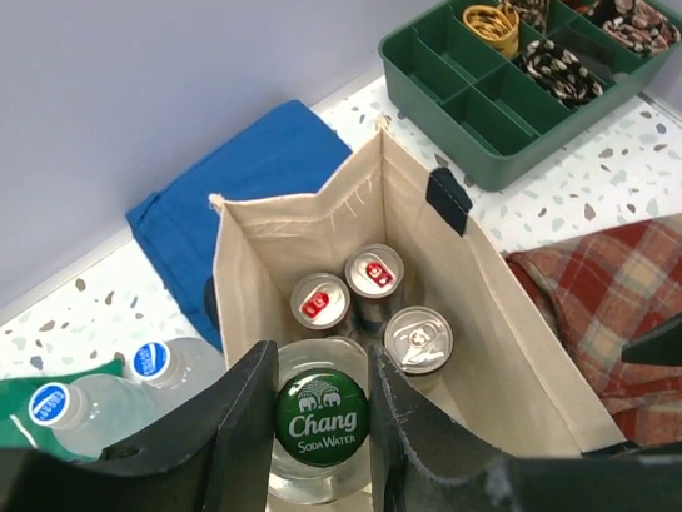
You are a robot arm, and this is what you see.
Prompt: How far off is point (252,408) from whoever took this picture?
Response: 10 centimetres

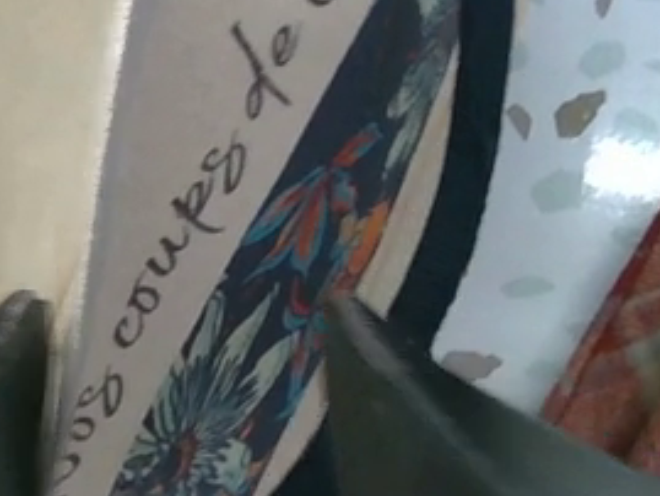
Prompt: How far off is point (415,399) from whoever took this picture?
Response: 10 centimetres

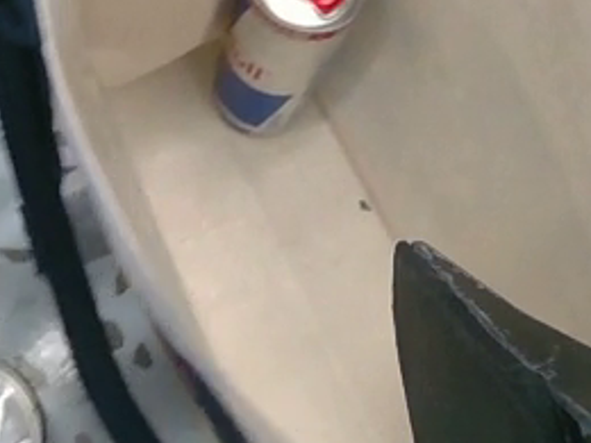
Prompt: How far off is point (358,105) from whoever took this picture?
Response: 46 centimetres

